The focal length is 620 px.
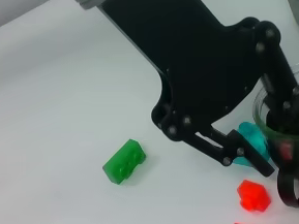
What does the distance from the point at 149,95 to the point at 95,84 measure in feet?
0.239

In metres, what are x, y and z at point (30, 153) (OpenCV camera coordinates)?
(-0.100, 0.035, 0.547)

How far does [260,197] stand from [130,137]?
147mm

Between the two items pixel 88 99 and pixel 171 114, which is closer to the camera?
pixel 171 114

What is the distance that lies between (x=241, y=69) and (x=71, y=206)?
18.9 centimetres

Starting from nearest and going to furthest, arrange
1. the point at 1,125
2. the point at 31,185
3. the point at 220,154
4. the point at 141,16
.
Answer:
the point at 141,16 → the point at 220,154 → the point at 31,185 → the point at 1,125

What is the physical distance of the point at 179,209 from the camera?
0.421 metres

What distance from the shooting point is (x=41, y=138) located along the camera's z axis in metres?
0.556

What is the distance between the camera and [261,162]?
39.3 cm

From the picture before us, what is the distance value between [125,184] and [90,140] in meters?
0.073

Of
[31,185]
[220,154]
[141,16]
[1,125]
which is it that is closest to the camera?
[141,16]

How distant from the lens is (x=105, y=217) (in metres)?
0.447

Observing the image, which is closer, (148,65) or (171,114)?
(171,114)

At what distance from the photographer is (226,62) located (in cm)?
34.2

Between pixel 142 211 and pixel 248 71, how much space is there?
139 millimetres

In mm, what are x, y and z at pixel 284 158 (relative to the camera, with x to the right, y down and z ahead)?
(80, 28, 369)

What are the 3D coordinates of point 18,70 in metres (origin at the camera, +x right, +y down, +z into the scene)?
(-0.137, -0.044, 0.672)

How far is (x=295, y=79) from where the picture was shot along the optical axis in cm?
38.3

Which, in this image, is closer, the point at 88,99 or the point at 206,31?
the point at 206,31

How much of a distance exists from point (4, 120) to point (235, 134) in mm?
292

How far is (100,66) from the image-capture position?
0.607 meters

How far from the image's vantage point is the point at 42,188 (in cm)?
50.2

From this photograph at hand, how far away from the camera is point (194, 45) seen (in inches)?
13.10
